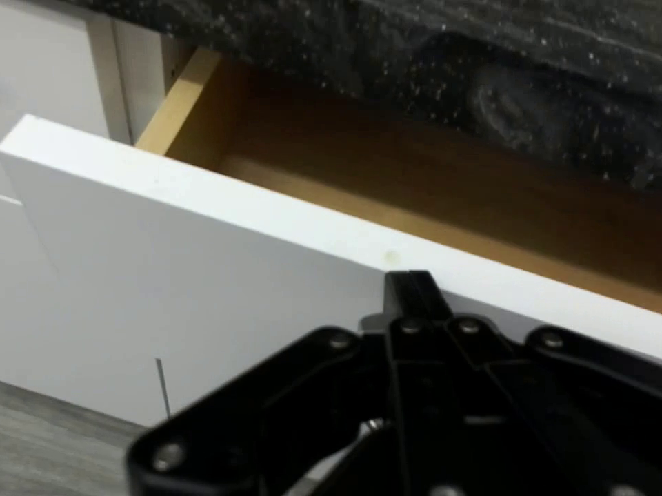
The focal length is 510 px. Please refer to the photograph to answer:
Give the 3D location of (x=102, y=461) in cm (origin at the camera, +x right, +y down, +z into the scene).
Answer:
(-36.4, 34.1, 79.5)

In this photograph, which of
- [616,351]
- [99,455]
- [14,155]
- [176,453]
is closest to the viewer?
[176,453]

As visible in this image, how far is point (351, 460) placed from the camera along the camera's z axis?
8.7 cm

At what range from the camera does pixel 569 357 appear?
0.114 m

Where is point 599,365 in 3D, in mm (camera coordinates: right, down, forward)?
(58, 26, 111)

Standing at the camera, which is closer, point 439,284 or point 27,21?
point 439,284

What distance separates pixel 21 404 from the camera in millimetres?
813

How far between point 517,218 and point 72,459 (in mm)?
778

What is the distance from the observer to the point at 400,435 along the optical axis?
8.1cm

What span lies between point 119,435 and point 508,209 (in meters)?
0.741

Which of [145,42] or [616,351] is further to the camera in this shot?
[145,42]

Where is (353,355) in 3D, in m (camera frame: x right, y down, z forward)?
(0.005, 0.025, 0.116)

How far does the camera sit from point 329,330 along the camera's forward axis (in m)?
0.121

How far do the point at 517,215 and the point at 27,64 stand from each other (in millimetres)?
304

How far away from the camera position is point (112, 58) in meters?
0.247

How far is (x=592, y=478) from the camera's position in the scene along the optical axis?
2.87 inches

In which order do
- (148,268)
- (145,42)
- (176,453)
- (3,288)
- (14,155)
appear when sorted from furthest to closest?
(3,288)
(145,42)
(148,268)
(14,155)
(176,453)

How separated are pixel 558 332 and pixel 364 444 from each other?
0.196ft

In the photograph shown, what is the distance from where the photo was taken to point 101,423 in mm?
824

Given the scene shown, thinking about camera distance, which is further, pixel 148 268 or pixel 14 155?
pixel 148 268

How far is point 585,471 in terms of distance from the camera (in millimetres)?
74

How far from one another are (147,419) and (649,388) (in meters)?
0.747
